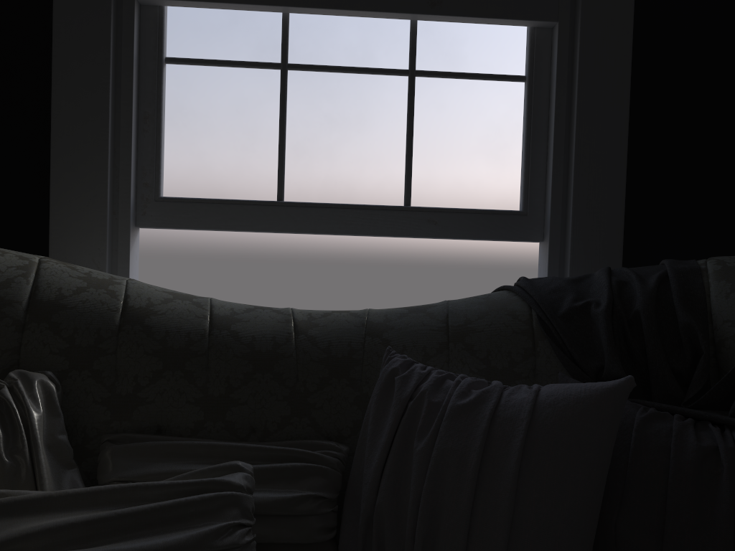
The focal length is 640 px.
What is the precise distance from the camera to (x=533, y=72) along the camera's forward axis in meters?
2.14

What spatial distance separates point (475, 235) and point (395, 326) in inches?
26.5

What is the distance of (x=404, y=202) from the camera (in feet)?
7.06

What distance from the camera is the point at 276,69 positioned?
2.12 metres

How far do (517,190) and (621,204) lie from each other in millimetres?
339

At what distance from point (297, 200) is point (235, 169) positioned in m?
0.23

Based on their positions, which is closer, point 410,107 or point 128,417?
point 128,417

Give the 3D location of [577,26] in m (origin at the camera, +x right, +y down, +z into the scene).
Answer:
(0.69, -0.86, 2.08)

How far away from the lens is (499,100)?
2167 mm

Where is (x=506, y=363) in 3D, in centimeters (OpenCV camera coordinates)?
(33, 18, 151)

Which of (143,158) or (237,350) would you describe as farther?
(143,158)

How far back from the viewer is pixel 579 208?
2.08 m

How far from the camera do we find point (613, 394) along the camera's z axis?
1197 millimetres

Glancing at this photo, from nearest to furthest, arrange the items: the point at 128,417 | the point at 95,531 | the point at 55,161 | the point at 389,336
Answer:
the point at 95,531 < the point at 128,417 < the point at 389,336 < the point at 55,161

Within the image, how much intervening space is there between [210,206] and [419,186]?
700 mm

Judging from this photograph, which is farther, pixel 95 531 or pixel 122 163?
pixel 122 163

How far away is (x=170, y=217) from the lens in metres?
2.09

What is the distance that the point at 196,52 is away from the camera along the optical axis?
2101 millimetres

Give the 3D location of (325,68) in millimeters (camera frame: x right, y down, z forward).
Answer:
(-140, -732, 2121)

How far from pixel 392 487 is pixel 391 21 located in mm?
1564

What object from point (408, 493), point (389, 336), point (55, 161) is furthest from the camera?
point (55, 161)

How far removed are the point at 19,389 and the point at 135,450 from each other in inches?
10.3

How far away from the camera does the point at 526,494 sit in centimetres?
113
